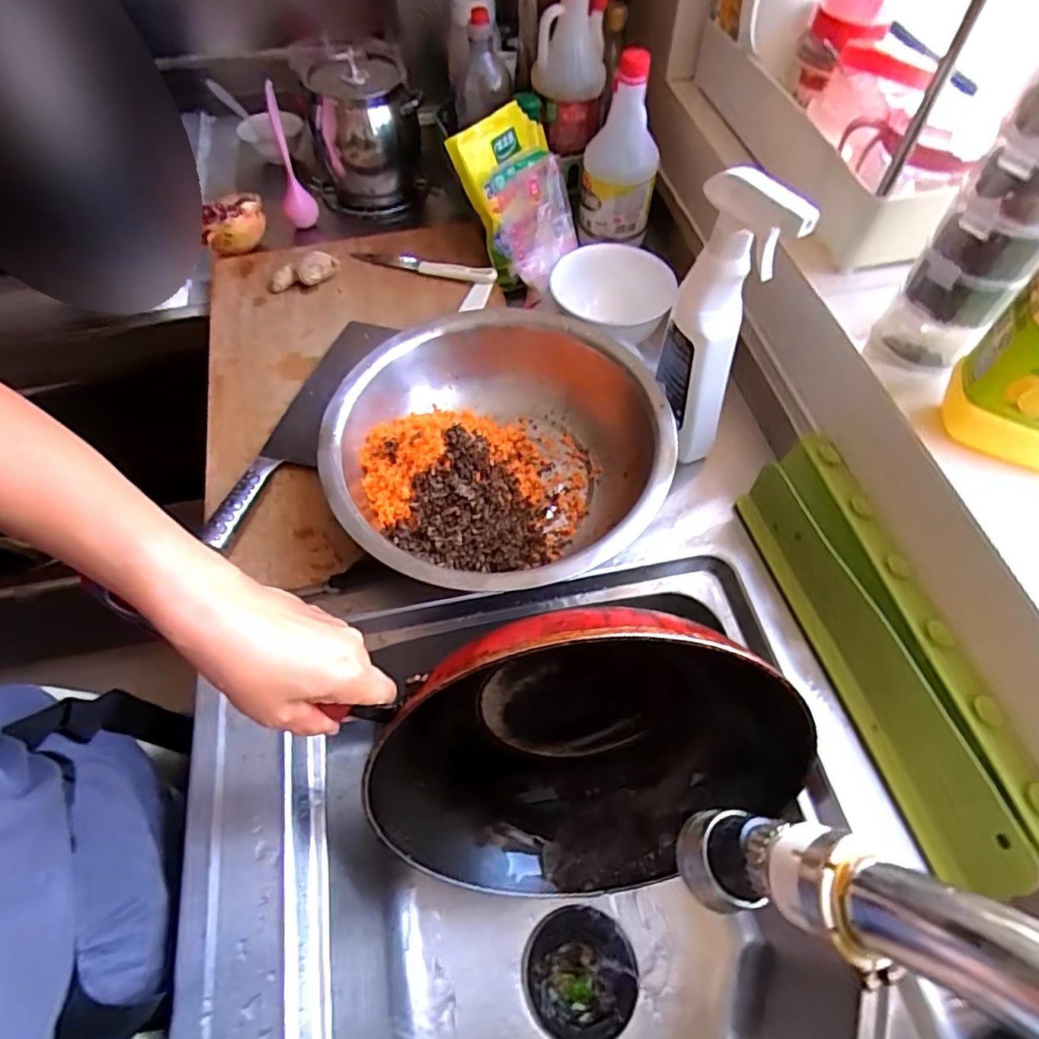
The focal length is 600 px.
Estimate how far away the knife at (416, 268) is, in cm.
76.1
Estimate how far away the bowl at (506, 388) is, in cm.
55.6
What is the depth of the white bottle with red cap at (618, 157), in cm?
72.1
